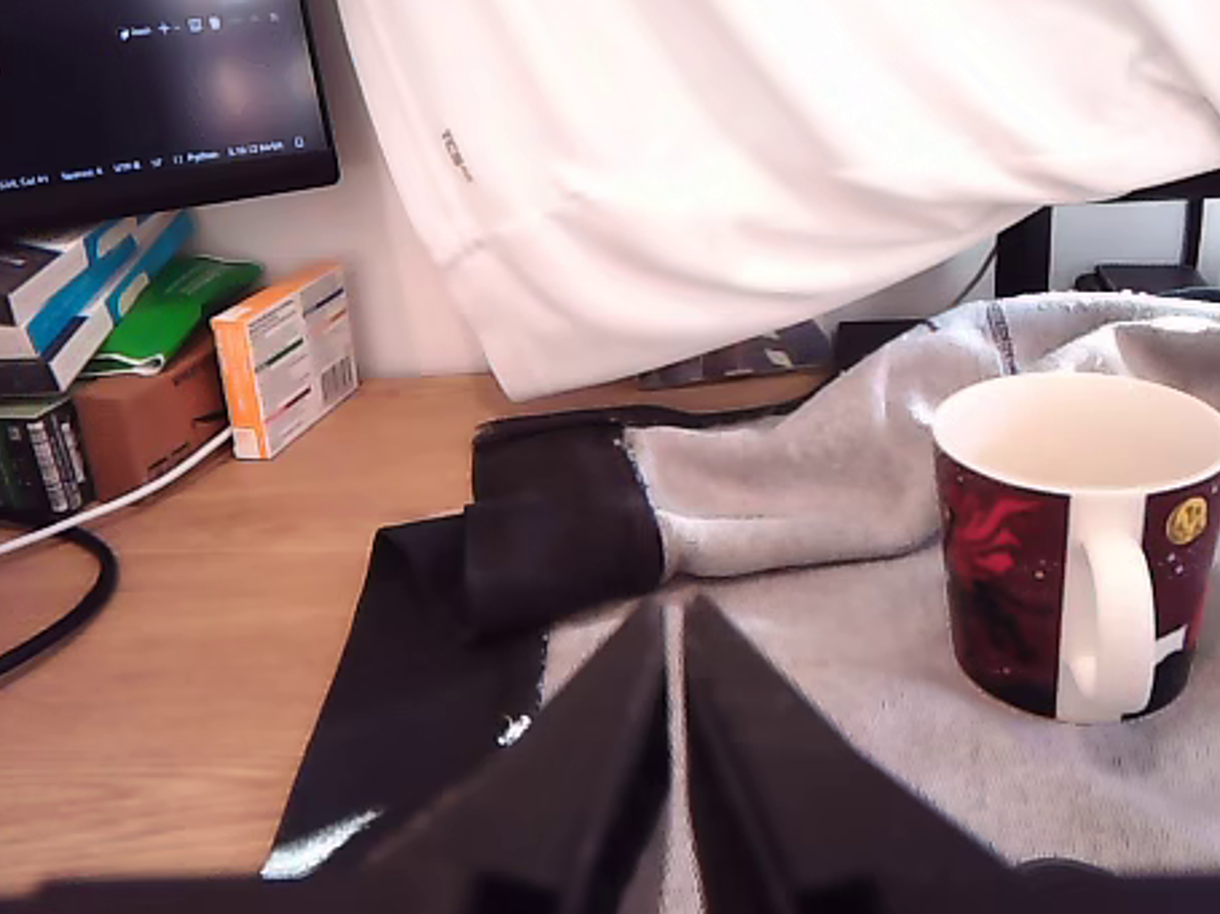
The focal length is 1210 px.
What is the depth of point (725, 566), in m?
0.464
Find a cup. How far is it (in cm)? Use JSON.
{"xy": [1039, 612], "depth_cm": 35.3}
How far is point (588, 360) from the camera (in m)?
0.566
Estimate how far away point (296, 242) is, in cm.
68.7
